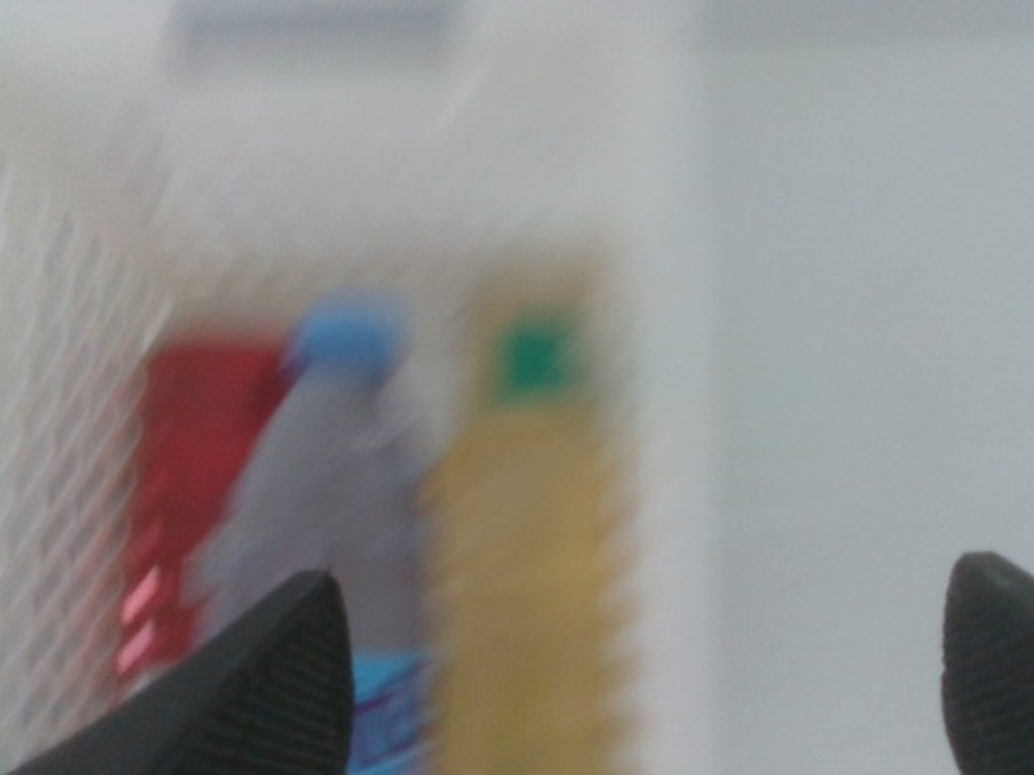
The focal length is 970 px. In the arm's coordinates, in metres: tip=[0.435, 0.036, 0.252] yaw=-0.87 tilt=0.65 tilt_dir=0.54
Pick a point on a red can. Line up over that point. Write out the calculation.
Red can: pixel (192, 485)
Going straight down, the gripper lands at: (553, 657)
Gap right in the image ≈ -0.118 m
Gap up in the image ≈ 0.058 m
Image right, in the arm's axes = (cos(yaw), sin(yaw)) = (cos(-0.87), sin(-0.87)) = (0.645, -0.764)
Image up, in the arm's axes = (-sin(yaw), cos(yaw)) = (0.764, 0.645)
Move = gap right * image right + gap up * image up = -0.118 * (0.645, -0.764) + 0.058 * (0.764, 0.645) = (-0.032, 0.128) m
New position = tip + move = (0.435, 0.036) + (-0.032, 0.128) = (0.403, 0.164) m
Length of the move = sqrt((-0.032)^2 + 0.128^2) = 0.132 m
Lined up already (within 0.02 m)? 0.132 >= 0.02, so no
